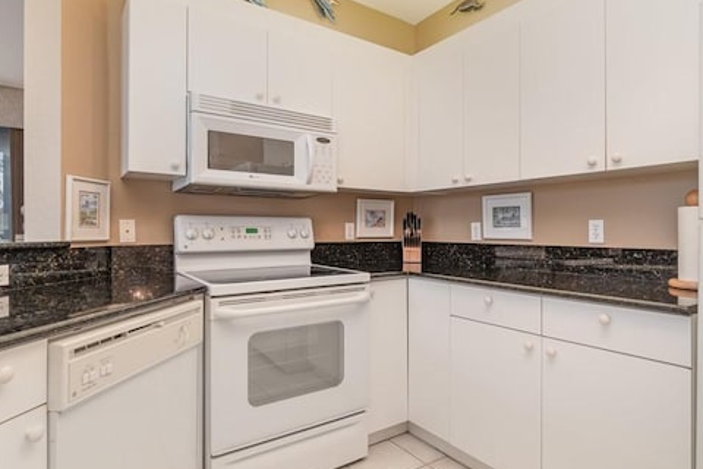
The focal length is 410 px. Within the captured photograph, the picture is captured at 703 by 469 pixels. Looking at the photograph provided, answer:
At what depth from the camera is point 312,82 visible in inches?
84.3

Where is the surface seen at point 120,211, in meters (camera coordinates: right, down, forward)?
(-1.09, -0.11, 1.92)

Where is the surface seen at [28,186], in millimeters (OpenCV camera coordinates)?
(-1344, -202, 1688)

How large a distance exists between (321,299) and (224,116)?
0.93 meters

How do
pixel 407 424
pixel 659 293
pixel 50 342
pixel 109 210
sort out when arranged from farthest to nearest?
1. pixel 407 424
2. pixel 109 210
3. pixel 659 293
4. pixel 50 342

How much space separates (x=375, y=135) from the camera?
2400 mm

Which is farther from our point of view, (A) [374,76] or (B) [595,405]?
(A) [374,76]

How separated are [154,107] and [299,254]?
1065mm

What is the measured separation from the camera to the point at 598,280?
177cm

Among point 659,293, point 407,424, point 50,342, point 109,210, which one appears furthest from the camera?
point 407,424

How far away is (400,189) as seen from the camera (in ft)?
8.19

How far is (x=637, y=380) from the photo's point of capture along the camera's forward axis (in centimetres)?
133

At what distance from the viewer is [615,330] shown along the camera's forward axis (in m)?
1.37

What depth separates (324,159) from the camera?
2.06 meters

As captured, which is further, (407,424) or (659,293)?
(407,424)

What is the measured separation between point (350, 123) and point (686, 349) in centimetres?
176

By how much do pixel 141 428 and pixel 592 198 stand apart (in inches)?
82.4

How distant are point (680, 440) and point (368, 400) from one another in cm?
122

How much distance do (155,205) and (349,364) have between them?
48.0 inches

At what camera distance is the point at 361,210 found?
267 centimetres

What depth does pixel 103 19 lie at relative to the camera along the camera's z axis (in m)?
1.85

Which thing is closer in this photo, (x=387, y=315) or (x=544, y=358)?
(x=544, y=358)

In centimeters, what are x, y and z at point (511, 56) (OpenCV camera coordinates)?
(78, -87, 195)
